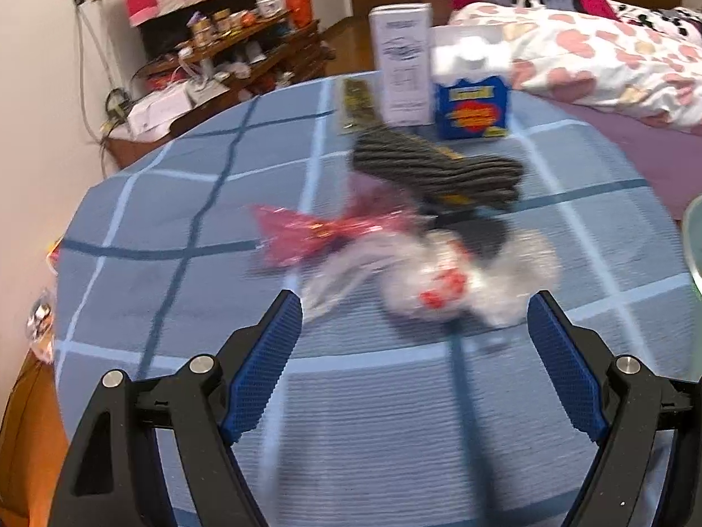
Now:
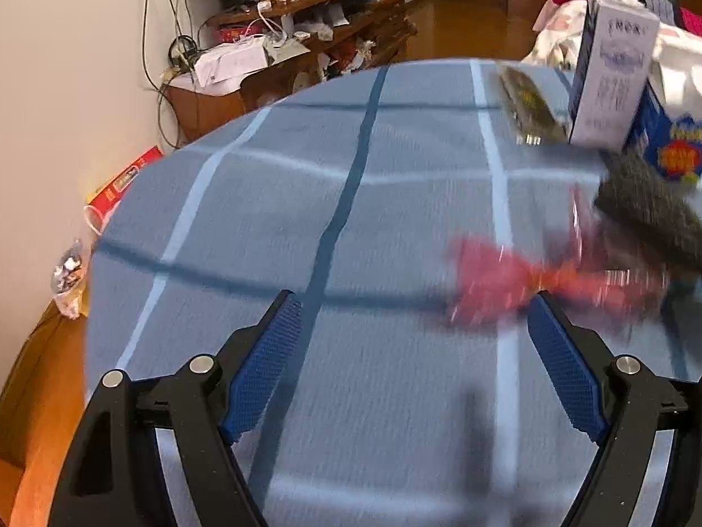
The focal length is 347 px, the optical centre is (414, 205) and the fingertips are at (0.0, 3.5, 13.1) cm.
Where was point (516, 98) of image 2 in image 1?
[345, 101]
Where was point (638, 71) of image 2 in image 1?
[420, 56]
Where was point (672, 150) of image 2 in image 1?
[463, 111]
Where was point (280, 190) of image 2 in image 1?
[174, 193]
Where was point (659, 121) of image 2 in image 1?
[439, 90]
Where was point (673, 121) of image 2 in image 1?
[448, 86]
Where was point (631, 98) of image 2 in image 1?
[422, 79]
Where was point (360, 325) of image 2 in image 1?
[214, 263]
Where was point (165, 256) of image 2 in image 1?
[105, 243]
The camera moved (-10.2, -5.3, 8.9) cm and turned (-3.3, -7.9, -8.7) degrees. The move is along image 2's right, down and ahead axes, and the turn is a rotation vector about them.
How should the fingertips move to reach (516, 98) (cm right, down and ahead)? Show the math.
In image 1: (345, 101)
Lens distortion: too large to triangulate
Depth by eye ≈ 30.9 cm
Right of the camera ≈ 9.7 cm
Down from the camera ≈ -10.2 cm
From the fingertips = (right, down, depth) − fingertips = (9.7, -10.2, 30.9) − (0.0, 3.5, 13.1) = (9.7, -13.7, 17.8) cm
Between the fingers? no
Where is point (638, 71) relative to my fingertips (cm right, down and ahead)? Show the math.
In image 1: (420, 56)
Lens distortion: too large to triangulate
Depth by eye ≈ 21.3 cm
Right of the camera ≈ 17.5 cm
Down from the camera ≈ -10.4 cm
From the fingertips = (right, down, depth) − fingertips = (17.5, -10.4, 21.3) − (0.0, 3.5, 13.1) = (17.5, -13.9, 8.2) cm
Between the fingers? no
